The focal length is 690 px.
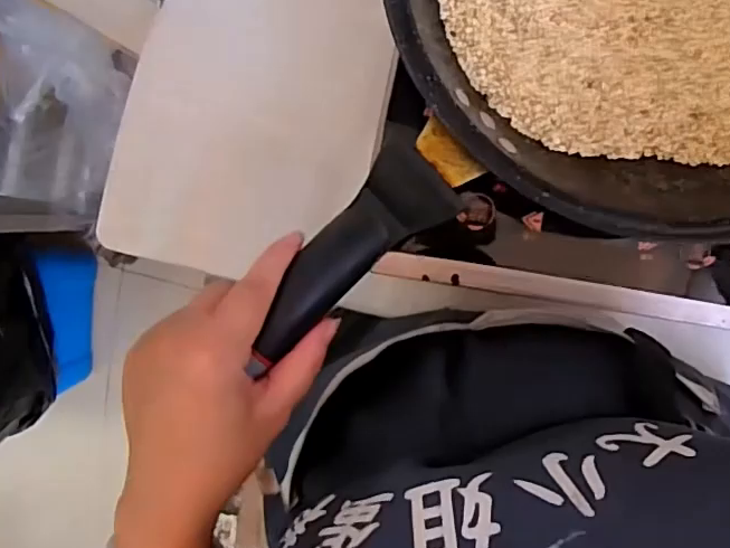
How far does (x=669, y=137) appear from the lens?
0.394 metres

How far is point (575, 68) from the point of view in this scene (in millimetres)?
391

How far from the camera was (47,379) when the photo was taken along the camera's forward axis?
3.881 ft

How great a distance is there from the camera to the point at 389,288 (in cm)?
49.3

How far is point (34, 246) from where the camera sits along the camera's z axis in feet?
3.649

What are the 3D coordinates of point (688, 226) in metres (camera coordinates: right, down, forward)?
(0.170, -0.027, 0.336)

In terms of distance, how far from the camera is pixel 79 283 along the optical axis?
4.356 ft

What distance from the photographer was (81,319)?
1.359m

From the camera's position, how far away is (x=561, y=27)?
39.2cm

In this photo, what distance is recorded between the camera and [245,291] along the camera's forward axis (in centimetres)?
30.5
